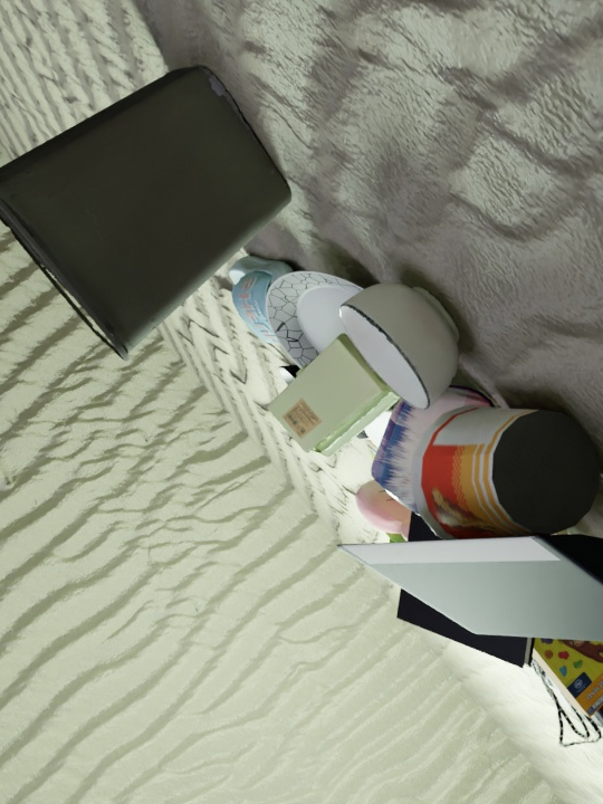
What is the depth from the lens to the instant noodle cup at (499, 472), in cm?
82.4
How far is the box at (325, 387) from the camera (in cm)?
101.2
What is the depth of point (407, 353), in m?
0.836
